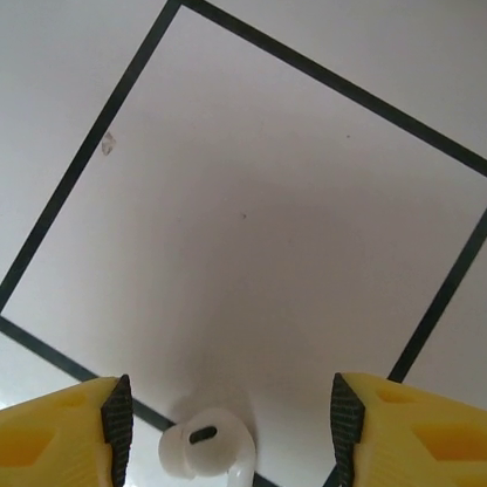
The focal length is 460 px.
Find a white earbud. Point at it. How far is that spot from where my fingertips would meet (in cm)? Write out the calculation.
Where the fingertips would meet: pixel (230, 399), depth ≈ 9.3 cm
White earbud: pixel (206, 448), depth ≈ 11.8 cm
Ahead = object depth − fingertip depth = 11.8 − 9.3 = 2.5 cm
Right of the fingertips ≈ -0.5 cm
Down from the fingertips ≈ 2.2 cm
Straight-line distance = √(ahead² + right² + down²) = √(2.5² + (-0.5)² + 2.2²) = 3.4 cm
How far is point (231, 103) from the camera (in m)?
0.12
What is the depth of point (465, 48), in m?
0.12
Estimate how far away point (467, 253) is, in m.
0.12
